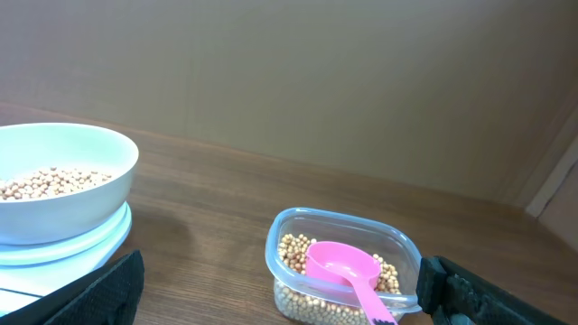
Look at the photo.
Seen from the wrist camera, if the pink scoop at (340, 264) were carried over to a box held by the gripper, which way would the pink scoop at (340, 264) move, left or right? left
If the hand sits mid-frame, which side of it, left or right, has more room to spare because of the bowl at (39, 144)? right
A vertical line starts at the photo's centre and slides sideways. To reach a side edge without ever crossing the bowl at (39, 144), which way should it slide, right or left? right
